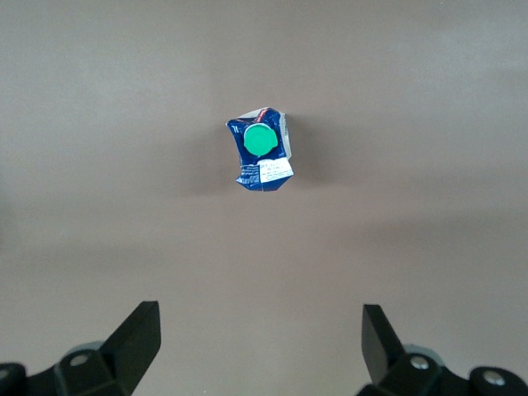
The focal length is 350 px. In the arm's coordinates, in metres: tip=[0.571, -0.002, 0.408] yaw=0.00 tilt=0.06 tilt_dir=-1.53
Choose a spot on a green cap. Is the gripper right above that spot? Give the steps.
Green cap: at (260, 138)
Where the gripper would land: (277, 180)
Gap right in the image ≈ -0.013 m
Gap up in the image ≈ 0.074 m
Image right, in the arm's axes = (cos(yaw), sin(yaw)) = (cos(0.00), sin(0.00)) = (1.000, 0.000)
Image up, in the arm's axes = (-sin(yaw), cos(yaw)) = (0.000, 1.000)
Move = gap right × image right + gap up × image up = -0.013 × (1.000, 0.000) + 0.074 × (0.000, 1.000) = (-0.013, 0.074) m
Goal = tip + move = (0.571, -0.002) + (-0.013, 0.074) = (0.558, 0.072) m
Length of the move = √((-0.013)² + 0.074²) = 0.075 m
Lined up (within 0.02 m)? 0.075 ≥ 0.02, so no
